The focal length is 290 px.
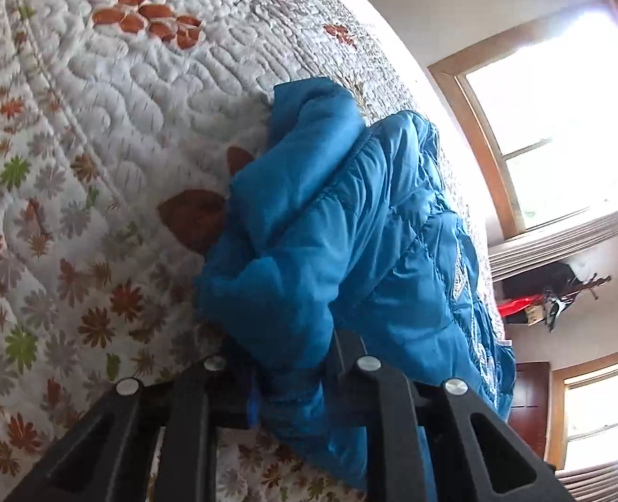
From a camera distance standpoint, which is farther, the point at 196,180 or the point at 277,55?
the point at 277,55

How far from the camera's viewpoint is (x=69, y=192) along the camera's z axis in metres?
0.076

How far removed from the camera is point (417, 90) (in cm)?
67.2

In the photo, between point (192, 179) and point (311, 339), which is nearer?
point (311, 339)

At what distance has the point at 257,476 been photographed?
0.318ft

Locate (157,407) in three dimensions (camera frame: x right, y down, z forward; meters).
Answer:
(-0.040, 0.043, 0.061)

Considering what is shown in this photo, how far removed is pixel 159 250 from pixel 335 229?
6.6cm

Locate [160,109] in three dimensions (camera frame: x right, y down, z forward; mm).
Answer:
(-71, -68, 113)

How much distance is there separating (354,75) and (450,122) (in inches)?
36.73

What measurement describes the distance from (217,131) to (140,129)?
0.042 metres

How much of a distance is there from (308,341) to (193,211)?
7.3cm

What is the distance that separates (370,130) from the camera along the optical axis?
14.4cm

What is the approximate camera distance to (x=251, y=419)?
2.59 inches

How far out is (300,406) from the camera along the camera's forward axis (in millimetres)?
96

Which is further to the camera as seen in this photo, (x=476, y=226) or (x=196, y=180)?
(x=476, y=226)

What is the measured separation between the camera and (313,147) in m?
0.111

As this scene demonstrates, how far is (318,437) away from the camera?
0.104 m

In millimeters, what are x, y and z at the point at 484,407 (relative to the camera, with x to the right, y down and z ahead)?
(48, 42, 59)

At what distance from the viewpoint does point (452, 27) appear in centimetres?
123.8

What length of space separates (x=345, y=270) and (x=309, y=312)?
0.095 feet

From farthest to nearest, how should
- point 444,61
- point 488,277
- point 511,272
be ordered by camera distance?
point 511,272, point 444,61, point 488,277

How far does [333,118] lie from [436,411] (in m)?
0.125

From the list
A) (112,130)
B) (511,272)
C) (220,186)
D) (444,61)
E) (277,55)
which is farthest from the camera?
(511,272)
